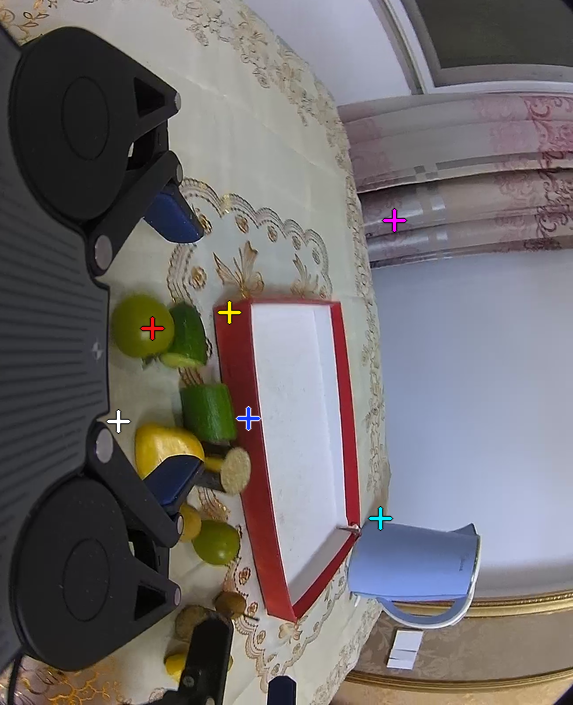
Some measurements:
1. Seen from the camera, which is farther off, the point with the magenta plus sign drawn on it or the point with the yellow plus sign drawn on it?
The point with the magenta plus sign drawn on it
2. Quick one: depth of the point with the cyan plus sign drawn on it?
628 mm
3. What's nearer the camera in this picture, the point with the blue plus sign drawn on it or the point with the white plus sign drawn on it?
The point with the white plus sign drawn on it
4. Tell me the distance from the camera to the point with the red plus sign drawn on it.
164 mm
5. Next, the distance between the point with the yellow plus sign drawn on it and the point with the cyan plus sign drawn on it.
612 mm
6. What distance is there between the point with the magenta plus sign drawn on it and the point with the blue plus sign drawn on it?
851 mm
